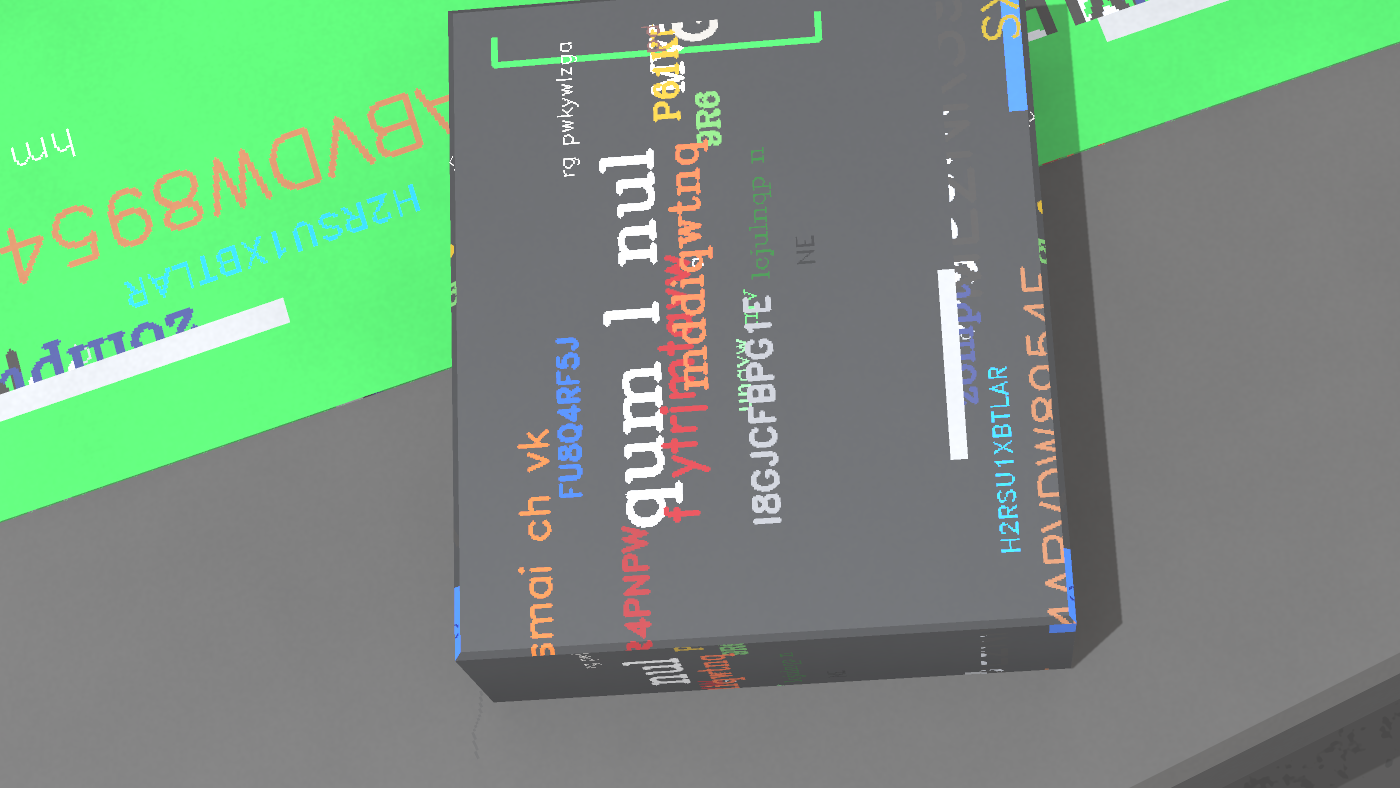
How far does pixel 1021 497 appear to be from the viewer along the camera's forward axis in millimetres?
311

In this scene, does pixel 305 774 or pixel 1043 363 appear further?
pixel 305 774

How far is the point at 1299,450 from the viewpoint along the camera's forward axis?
33.7 cm

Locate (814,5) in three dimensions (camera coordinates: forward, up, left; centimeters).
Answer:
(33.2, 4.8, -1.4)

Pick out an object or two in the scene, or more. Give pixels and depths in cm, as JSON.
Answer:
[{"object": "box", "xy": [750, 347], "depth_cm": 32.0}]

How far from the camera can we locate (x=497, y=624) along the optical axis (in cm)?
31.3

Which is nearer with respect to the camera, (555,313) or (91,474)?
(555,313)

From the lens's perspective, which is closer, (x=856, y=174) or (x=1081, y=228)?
(x=856, y=174)

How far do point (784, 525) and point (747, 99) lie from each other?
54 mm

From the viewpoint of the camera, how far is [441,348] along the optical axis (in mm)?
352

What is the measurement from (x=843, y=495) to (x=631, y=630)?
0.029m

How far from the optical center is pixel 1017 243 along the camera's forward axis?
0.320 m

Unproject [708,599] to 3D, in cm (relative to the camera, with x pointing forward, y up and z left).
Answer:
(31.1, -2.4, -0.1)

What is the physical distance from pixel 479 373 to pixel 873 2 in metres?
0.067

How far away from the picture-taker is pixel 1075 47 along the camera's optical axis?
35.6cm

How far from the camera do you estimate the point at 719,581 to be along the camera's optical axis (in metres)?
0.312

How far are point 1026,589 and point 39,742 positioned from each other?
128 mm

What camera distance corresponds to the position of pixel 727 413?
317mm
